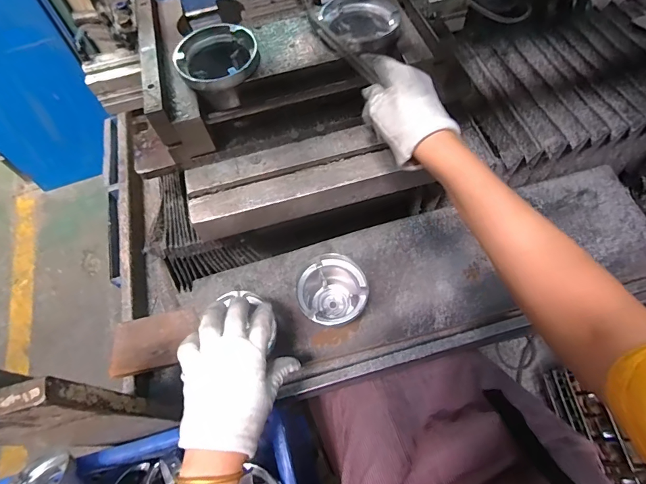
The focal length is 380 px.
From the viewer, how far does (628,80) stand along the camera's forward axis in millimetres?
607

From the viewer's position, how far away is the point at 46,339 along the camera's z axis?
1242 millimetres

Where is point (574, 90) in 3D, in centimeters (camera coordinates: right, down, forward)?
(39.4, -23.6, 60.1)

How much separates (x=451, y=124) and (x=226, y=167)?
26.9 cm

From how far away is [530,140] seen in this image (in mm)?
564

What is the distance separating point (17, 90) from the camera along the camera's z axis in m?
1.216

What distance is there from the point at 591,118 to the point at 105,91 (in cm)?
67.0

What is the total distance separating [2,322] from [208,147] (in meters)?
1.296

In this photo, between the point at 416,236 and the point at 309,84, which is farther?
the point at 416,236

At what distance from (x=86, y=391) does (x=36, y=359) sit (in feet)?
3.905

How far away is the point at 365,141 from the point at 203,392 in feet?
1.104

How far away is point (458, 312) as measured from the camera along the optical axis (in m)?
0.540

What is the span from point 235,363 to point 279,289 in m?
0.218

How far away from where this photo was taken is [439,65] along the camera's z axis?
0.444 metres

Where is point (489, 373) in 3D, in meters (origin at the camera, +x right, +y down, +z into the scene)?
(0.305, 0.241, 0.704)

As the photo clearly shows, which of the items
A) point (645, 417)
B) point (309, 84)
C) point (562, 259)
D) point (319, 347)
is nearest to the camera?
point (645, 417)

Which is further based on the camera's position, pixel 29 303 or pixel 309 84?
pixel 29 303

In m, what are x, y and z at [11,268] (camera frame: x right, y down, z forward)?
(-1.111, 0.093, 1.370)

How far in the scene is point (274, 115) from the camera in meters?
0.492

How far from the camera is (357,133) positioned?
1.589 ft

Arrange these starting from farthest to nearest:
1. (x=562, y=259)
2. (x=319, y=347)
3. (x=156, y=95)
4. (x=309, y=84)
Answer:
1. (x=319, y=347)
2. (x=309, y=84)
3. (x=156, y=95)
4. (x=562, y=259)

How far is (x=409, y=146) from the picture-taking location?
0.346m

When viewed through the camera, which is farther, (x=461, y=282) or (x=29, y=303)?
(x=29, y=303)
